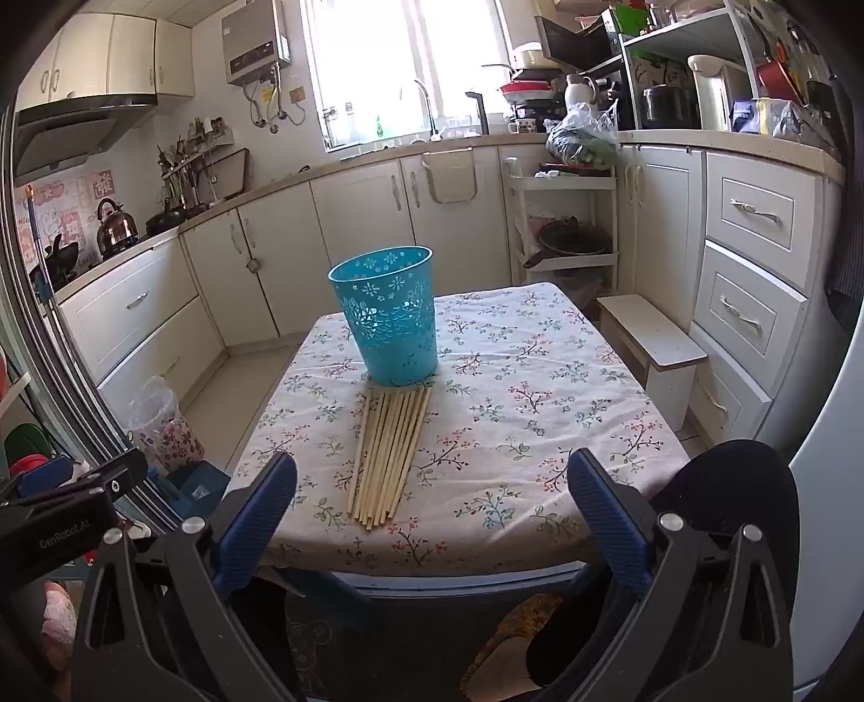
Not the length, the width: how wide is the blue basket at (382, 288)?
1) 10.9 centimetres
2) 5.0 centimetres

1

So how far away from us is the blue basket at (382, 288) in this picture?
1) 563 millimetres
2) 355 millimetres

2

